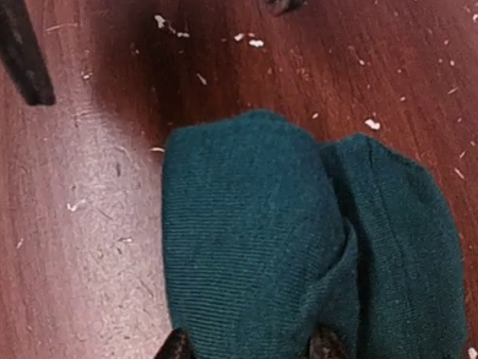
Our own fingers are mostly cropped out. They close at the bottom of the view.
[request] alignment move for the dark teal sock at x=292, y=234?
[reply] right: 0.008 metres / up: 0.034 metres
